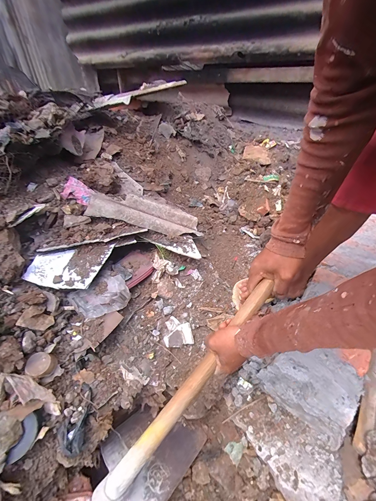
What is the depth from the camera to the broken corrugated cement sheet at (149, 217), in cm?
68.1
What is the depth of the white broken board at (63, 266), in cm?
55.8
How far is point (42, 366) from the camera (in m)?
0.448
